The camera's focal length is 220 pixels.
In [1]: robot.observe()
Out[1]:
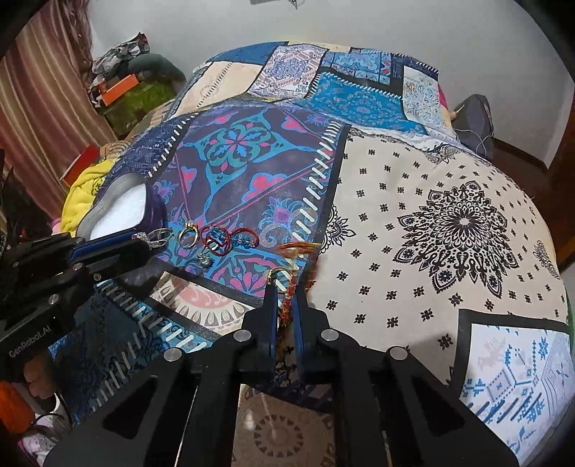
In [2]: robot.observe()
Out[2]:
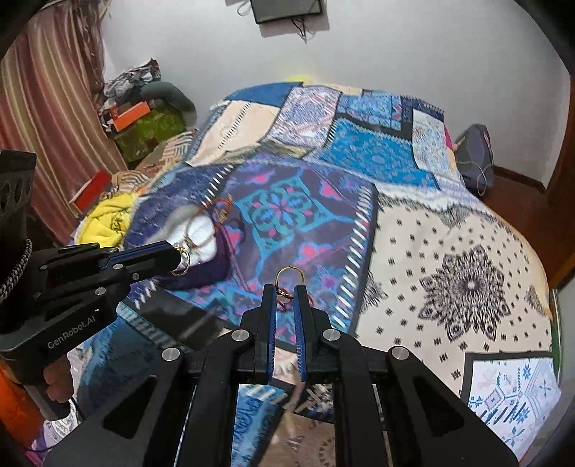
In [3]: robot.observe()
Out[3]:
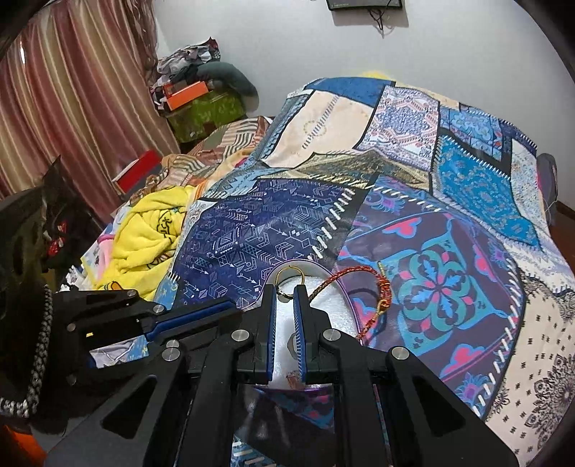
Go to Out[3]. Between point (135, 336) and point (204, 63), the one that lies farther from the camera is point (204, 63).
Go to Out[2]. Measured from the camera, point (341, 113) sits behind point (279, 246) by 30 centimetres.
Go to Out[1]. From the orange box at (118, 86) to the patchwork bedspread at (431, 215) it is 176 centimetres.
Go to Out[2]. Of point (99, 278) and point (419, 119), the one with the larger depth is point (419, 119).
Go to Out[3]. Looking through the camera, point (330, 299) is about 16 centimetres away.
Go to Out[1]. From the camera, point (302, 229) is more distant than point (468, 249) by 8 centimetres.
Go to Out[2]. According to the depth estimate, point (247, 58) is 109 centimetres from the camera.
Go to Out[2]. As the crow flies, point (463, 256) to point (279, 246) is 20 centimetres.
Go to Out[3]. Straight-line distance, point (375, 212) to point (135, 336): 22 centimetres.
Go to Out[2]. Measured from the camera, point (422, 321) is 15 centimetres away.
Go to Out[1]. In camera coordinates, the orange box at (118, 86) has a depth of 93 centimetres.
